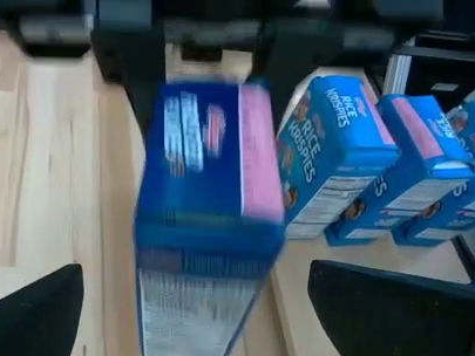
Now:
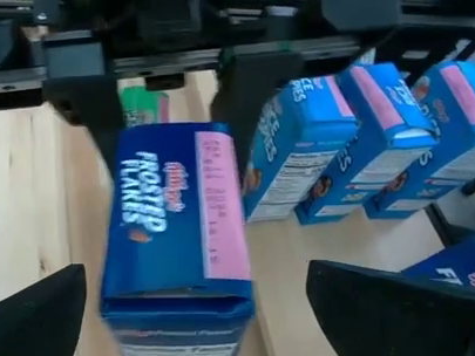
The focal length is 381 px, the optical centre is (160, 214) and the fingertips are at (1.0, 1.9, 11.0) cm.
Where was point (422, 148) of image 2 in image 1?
[459, 179]
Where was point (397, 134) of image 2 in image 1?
[436, 164]
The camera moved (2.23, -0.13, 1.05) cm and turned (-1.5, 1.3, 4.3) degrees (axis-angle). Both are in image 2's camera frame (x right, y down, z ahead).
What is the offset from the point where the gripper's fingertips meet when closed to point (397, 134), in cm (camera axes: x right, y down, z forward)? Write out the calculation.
Same point in image 1: (436, 164)
Lens distortion: small, but the parallax is too slight for a reliable depth
Estimated depth ~ 24.1 cm
Right of the camera = (x - centre x) * depth / focal length = (397 - 160) * 24.1 / 381 = 15.0 cm
Down from the camera = (y - centre y) * depth / focal length = (134 - 214) * 24.1 / 381 = -5.1 cm
From the fingertips = (right, down, depth) - fingertips = (15.0, -5.1, 24.1) - (1.0, 1.9, 11.0) = (14.0, -7.0, 13.1) cm
Between the fingers? no
